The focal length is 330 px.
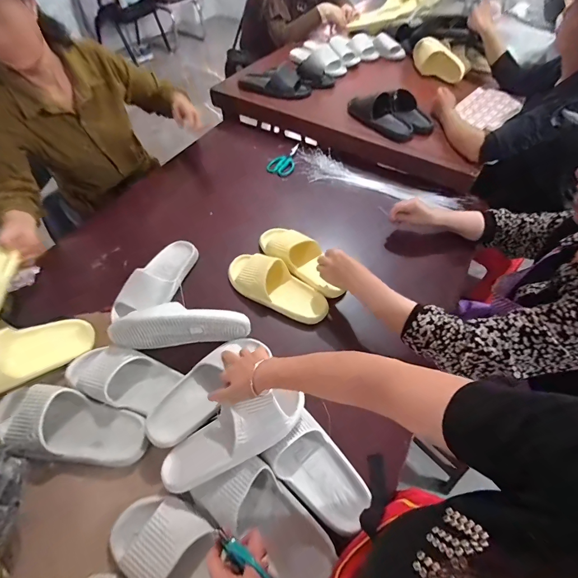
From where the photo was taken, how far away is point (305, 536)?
19.58 inches

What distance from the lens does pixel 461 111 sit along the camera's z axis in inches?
42.78

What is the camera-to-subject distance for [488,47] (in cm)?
117.9

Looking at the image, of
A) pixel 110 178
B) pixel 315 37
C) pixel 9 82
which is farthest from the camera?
pixel 315 37

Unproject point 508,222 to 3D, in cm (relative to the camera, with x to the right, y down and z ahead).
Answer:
(54.9, -16.7, 81.4)

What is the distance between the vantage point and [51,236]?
4.167 ft

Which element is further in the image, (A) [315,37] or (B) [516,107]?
(A) [315,37]

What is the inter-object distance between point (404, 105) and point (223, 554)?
128.9cm

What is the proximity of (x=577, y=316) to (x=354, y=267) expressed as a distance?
35.2cm

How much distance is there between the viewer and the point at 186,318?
2.135 ft

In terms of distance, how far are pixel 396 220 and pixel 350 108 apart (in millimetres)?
506

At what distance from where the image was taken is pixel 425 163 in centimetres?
96.5

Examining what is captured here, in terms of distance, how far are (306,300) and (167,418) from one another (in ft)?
1.190

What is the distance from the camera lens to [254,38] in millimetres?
1675

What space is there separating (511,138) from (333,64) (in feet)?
2.417

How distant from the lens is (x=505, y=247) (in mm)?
837

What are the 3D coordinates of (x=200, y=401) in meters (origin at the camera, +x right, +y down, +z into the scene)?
(-0.163, 0.206, 0.597)

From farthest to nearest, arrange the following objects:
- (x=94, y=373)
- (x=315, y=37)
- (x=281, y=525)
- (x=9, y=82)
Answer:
(x=315, y=37)
(x=9, y=82)
(x=94, y=373)
(x=281, y=525)

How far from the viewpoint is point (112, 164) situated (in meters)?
1.061

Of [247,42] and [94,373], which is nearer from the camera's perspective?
[94,373]

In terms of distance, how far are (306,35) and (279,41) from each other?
15.6cm

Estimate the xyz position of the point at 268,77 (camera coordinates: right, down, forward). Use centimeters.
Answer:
(-7.2, -75.1, 115.4)

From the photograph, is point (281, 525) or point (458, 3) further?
point (458, 3)
